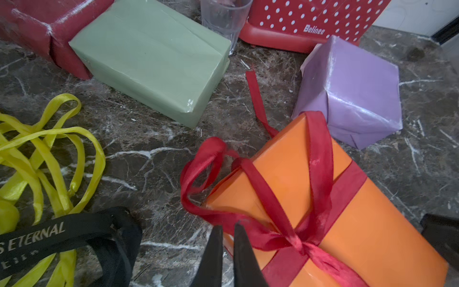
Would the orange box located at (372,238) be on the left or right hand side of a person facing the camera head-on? Left
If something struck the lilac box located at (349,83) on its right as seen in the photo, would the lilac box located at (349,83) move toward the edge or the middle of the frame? The middle
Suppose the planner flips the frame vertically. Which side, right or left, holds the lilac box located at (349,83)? Right
